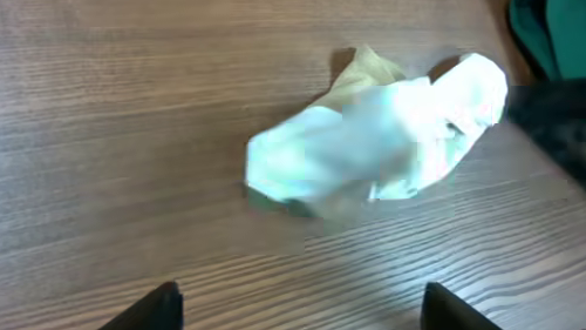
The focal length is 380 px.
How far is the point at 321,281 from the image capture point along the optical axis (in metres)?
0.338

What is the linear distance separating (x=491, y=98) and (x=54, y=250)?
1.292 ft

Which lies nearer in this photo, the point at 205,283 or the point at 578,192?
the point at 205,283

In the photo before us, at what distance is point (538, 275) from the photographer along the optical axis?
442 millimetres

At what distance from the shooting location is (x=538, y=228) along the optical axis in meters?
0.441

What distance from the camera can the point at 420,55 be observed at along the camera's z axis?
37.4cm

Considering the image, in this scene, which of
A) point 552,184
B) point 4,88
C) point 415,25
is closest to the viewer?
point 4,88

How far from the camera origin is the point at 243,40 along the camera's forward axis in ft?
1.014

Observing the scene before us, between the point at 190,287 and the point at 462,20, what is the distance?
0.370m

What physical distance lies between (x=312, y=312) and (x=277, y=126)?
0.166 metres

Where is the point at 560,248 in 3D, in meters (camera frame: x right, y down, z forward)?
(0.333, 0.104, 0.457)

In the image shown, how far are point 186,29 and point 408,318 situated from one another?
332mm

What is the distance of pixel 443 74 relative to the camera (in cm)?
38.4

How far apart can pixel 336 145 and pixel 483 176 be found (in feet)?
0.619

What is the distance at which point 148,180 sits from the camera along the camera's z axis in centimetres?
28.5

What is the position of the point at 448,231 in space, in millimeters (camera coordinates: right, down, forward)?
(162, 70, 390)

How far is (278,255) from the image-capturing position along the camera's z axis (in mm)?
323

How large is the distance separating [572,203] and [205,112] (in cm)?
46.2

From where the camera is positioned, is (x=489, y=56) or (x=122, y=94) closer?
(x=122, y=94)

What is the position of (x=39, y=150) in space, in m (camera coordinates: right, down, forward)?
(-0.170, -0.009, 0.260)

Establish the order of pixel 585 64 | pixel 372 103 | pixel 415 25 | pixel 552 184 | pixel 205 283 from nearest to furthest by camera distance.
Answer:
pixel 205 283
pixel 372 103
pixel 415 25
pixel 585 64
pixel 552 184

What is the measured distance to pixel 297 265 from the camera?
1.080ft

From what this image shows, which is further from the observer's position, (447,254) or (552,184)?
(552,184)
